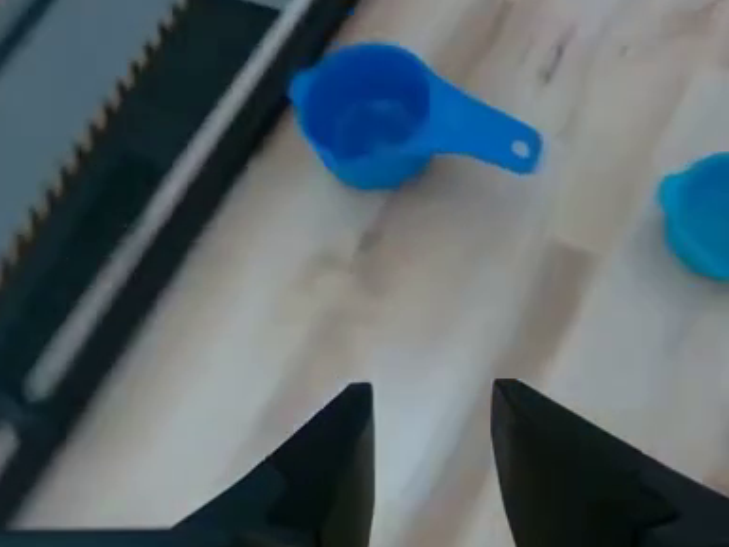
The range from the camera to the spot at column 258, row 411 is 34.9 cm.
The spot at column 303, row 192 has a depth from the camera of 39.4 cm.
The estimated depth of the spot at column 139, row 481 from the camera is 34.6 cm.
In this photo, of the spot at column 69, row 105 and the spot at column 368, row 74, the one closer to the camera is the spot at column 368, row 74.
The depth of the spot at column 387, row 108 is 39.0 cm.
From the look of it, the spot at column 421, row 315 is 35.3 cm from the camera.
